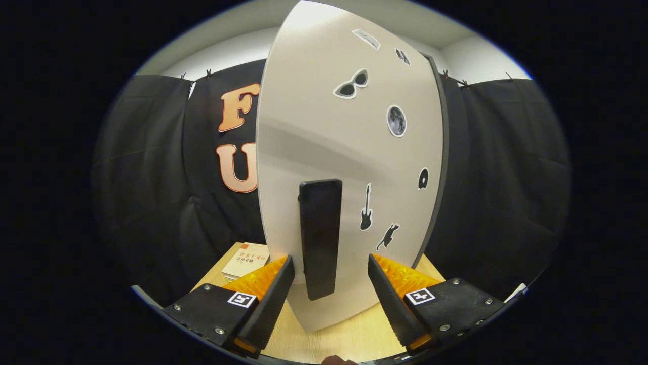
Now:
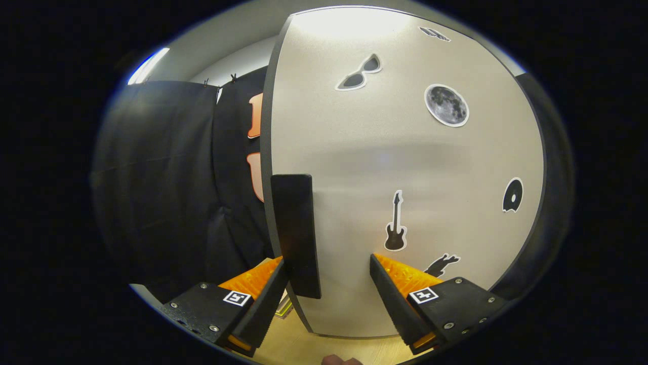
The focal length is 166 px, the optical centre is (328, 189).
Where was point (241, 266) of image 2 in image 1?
[212, 253]
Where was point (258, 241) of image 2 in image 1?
[226, 228]
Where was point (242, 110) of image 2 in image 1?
[213, 105]
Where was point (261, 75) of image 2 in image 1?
[237, 68]
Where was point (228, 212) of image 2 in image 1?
[197, 202]
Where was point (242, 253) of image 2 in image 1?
[212, 241]
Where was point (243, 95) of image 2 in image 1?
[215, 91]
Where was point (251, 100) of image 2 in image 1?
[223, 96]
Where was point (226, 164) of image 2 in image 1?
[195, 155]
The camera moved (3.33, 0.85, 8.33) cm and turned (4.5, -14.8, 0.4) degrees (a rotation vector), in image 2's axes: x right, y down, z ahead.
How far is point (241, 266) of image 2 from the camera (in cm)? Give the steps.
Same point in image 1: (212, 253)
Lens distortion: too large to triangulate
Estimated depth ≈ 90.4 cm
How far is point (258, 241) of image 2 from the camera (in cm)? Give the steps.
Same point in image 1: (226, 228)
Lens distortion: too large to triangulate
Estimated depth ≈ 93.3 cm
